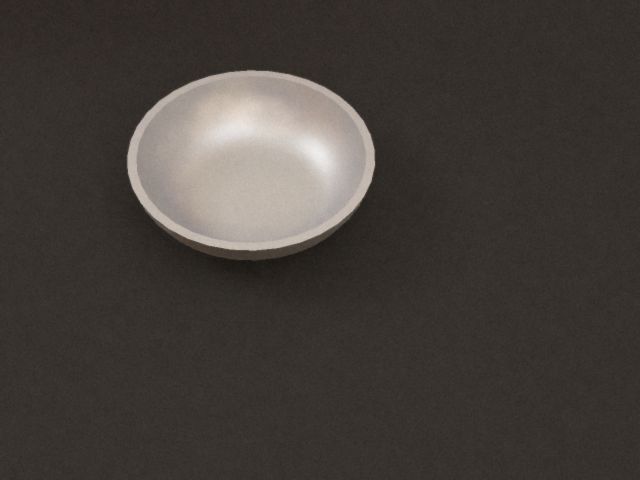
Between point 366,72 and point 123,219, the object deeper in the scene is point 366,72.
The range from the camera to point 254,208 is 333 mm.
The estimated depth of the bowl at 251,164 from the camera is 346 mm.
The depth of point 380,338 is 306 mm.
Comparing point 587,199 and point 186,239, the more distant object is point 587,199.
The depth at point 154,215 is 304 mm.
Measured point to point, point 123,219 and the bowl at 251,164 are 50 mm apart.
